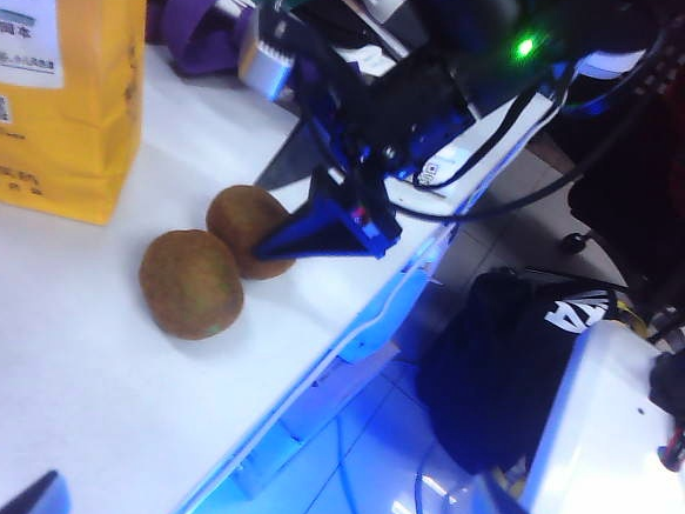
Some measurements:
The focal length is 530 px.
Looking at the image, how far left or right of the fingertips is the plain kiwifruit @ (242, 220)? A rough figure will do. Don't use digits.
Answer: left: four centimetres
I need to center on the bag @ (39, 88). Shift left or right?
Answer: left
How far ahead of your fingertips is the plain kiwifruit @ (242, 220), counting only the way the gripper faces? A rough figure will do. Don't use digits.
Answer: twenty-six centimetres
